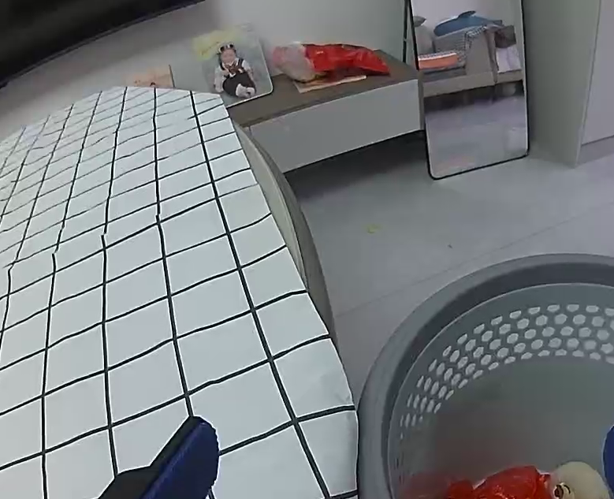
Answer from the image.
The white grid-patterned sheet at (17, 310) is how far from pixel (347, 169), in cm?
148.1cm

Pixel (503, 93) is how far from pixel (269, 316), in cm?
153.9cm

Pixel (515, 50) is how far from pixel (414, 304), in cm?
96.5cm

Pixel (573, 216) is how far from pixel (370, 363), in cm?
80.7cm

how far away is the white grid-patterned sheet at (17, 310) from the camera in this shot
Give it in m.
0.311m

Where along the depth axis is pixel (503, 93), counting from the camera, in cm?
150.8cm

